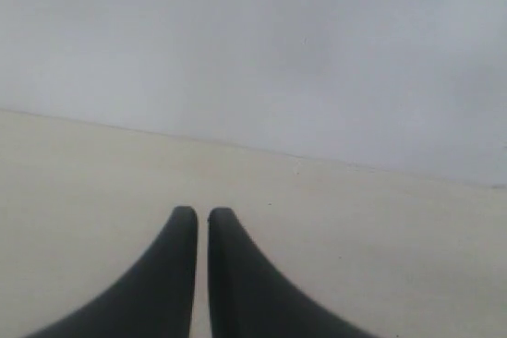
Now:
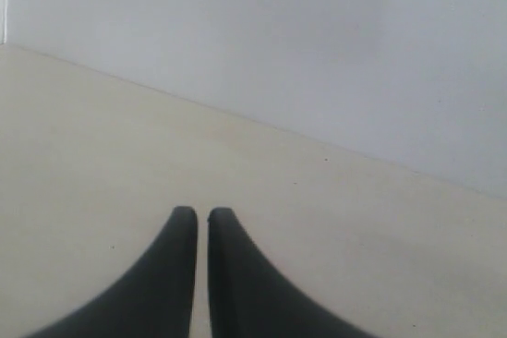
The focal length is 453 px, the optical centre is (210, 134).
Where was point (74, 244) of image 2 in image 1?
[50, 311]
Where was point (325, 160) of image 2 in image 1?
[295, 176]
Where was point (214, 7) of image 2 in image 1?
[166, 43]
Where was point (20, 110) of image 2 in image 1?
out of view
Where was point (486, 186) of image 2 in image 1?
[453, 177]
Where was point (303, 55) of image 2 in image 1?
[259, 78]
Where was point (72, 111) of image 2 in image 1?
[38, 167]
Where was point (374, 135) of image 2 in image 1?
[339, 144]
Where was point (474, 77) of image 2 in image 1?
[423, 76]
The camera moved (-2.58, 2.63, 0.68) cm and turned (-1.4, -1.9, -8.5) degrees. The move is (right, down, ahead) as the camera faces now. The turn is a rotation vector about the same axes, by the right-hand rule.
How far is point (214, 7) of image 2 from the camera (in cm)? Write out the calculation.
Same point in image 1: (166, 43)
Lens distortion: small
Without the rotation = (166, 43) rotated by (1.4, 1.9, 8.5) degrees = (196, 27)
Parallax in y = 27 - 7 = 20 px
Pixels from centre = 27 - 134 = -107 px
Depth = (focal length × move down - pixels from centre × move ahead) / parallax = (453 × 2.63 - (-107) × 0.68) / 20 = (1191.39 - (-72.76)) / 20 = 1264.15 / 20 = 63.2 cm
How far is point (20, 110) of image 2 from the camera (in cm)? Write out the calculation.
Same point in image 1: out of view, so can't triangulate
Depth ≈ 56.7 cm
